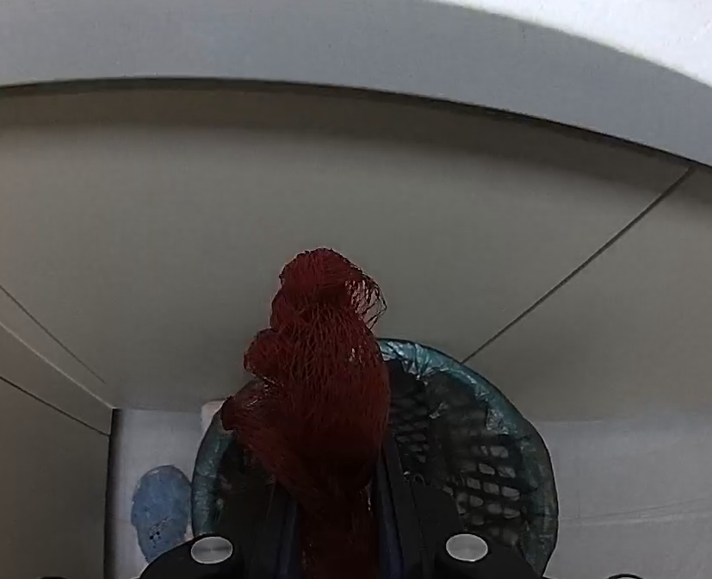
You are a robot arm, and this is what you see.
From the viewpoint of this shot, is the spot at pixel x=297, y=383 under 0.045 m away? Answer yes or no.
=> No.
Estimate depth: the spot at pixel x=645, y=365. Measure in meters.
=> Around 0.493 m.
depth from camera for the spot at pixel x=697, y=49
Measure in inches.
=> The camera is 5.7 in from the spot at pixel x=697, y=49.
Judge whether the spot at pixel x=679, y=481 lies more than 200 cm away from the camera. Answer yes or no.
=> No.
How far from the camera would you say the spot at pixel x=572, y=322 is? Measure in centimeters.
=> 38.7 cm or so.
